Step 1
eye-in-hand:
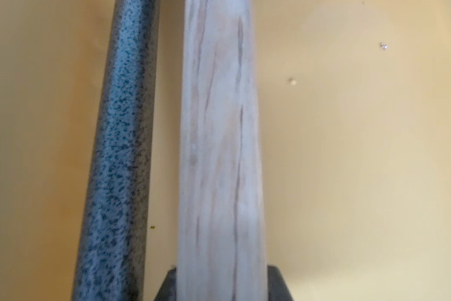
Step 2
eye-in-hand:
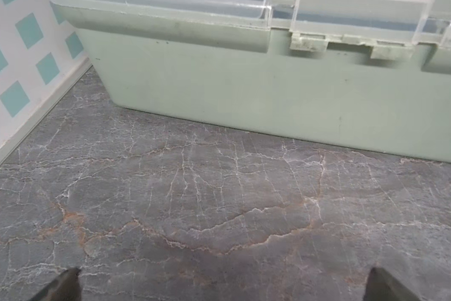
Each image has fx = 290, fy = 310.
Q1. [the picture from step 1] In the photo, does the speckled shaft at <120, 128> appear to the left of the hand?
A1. Yep.

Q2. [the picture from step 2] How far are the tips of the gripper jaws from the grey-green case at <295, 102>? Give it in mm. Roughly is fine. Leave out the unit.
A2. 150

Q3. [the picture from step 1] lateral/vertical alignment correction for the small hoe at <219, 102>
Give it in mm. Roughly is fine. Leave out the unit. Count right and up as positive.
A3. (0, 59)

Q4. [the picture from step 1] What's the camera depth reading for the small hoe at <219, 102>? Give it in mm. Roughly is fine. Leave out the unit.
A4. 79

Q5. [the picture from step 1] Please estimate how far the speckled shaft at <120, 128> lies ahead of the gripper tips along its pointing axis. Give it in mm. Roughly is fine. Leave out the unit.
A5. 25

